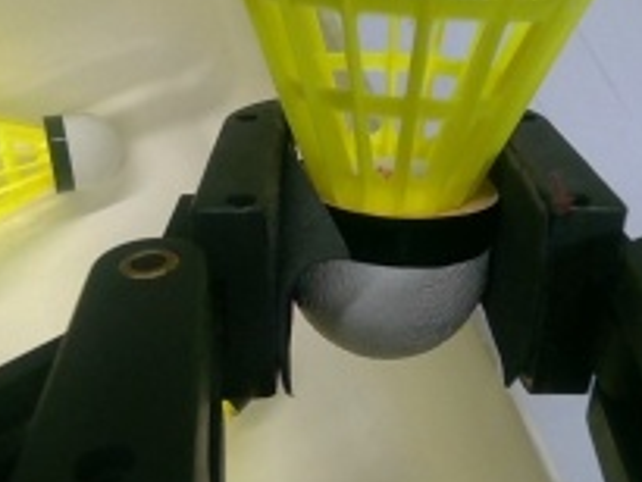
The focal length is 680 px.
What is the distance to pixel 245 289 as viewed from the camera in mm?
85

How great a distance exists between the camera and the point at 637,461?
7.4cm

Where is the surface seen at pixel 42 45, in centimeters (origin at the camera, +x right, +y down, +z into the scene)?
(-10.5, -7.4, 25.4)

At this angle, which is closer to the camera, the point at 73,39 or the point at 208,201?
the point at 208,201

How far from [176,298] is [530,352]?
46 mm

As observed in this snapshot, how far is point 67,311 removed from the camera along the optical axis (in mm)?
247

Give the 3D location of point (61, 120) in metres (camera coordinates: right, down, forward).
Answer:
(-0.087, -0.040, 0.228)

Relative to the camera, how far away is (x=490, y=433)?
0.247 m

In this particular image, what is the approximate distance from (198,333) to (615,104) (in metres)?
0.248

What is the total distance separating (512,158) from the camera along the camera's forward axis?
9.4cm

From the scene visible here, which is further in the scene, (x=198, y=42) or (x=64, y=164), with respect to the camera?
(x=198, y=42)

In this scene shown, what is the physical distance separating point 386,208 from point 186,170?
0.566ft

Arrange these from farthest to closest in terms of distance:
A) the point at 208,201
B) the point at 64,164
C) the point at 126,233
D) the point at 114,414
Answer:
the point at 126,233
the point at 64,164
the point at 208,201
the point at 114,414

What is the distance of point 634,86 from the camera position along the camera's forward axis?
0.268m

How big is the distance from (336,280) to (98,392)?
44 mm

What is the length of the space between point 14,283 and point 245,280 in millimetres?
191

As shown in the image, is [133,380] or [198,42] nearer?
[133,380]

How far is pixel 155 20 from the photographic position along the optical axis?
0.851 feet

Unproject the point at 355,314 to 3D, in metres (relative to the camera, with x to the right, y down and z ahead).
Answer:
(0.005, 0.010, 0.097)

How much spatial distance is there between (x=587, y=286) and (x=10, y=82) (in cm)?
23.4

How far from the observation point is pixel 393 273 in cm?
9.4

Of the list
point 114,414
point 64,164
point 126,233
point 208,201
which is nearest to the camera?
point 114,414

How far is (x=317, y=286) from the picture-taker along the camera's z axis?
0.326 ft
